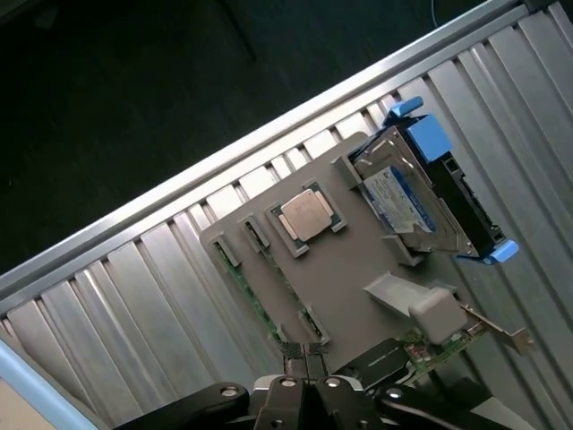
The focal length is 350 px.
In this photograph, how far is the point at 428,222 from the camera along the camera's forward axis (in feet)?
0.850

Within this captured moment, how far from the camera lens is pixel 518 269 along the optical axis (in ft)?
1.247

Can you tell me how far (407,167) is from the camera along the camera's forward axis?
0.782 ft

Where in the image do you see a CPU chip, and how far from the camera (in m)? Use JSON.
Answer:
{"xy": [306, 216], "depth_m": 0.353}

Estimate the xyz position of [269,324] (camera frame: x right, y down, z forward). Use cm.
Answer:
(-1.6, 10.2, 34.0)

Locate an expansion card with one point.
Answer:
(448, 344)

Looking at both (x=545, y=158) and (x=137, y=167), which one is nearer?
(x=545, y=158)

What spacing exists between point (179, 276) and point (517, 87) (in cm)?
42.7

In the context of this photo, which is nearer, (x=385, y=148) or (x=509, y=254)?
(x=509, y=254)

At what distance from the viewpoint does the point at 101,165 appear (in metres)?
1.220

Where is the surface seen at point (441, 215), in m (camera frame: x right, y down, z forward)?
(0.104, -0.002, 0.234)

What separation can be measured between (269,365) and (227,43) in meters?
1.214

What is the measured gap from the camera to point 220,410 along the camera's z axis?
0.092 meters

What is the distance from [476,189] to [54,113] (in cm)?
137.5

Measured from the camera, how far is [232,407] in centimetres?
9.5

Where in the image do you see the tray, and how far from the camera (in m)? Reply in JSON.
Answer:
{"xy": [345, 270], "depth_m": 0.365}

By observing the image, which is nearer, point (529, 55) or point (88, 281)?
point (88, 281)

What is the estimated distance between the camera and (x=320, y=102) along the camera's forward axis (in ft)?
1.248

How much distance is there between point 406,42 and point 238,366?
1.321 m

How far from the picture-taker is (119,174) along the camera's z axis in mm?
1218

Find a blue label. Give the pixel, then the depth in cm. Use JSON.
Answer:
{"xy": [398, 192], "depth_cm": 27.3}
